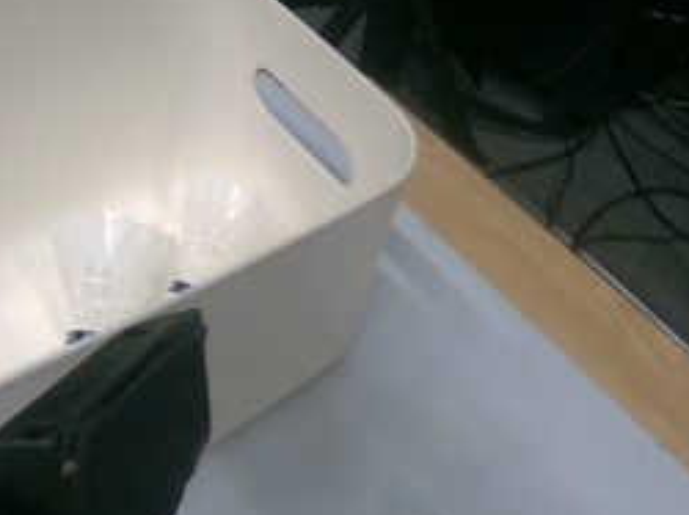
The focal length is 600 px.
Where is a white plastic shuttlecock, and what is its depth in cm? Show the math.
Position in the image: (114, 249)
Opposite edges: (63, 278), (171, 261)
Apparent span = √((171 - 63)² + (278 - 261)²) = 109 px
Real span ≈ 5.2 cm
Depth = focal length × real span / apparent span = 600 × 5.2 / 109 = 28.6 cm
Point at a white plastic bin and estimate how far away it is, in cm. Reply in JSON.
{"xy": [28, 100], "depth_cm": 28.9}
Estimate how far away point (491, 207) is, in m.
0.477
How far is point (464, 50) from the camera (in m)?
1.427
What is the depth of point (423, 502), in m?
0.305
